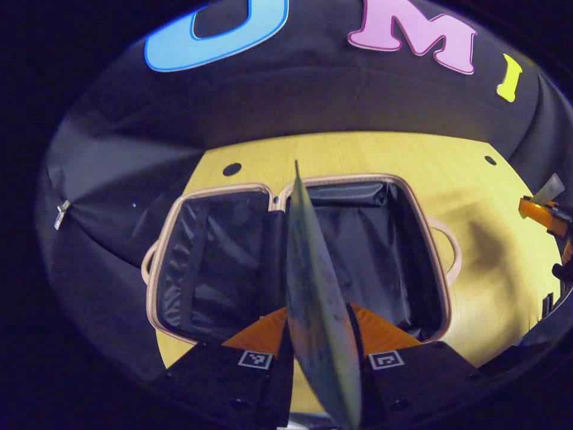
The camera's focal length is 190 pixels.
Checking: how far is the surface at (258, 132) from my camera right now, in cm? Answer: Its depth is about 46 centimeters.
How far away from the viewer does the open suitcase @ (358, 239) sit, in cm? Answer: The open suitcase @ (358, 239) sits about 29 centimeters away.
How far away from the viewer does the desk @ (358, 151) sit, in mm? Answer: Depth: 436 millimeters.
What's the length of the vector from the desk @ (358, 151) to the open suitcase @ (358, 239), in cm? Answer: Roughly 28 centimeters.
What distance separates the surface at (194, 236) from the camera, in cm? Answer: Approximately 33 centimeters.
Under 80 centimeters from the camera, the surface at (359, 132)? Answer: yes
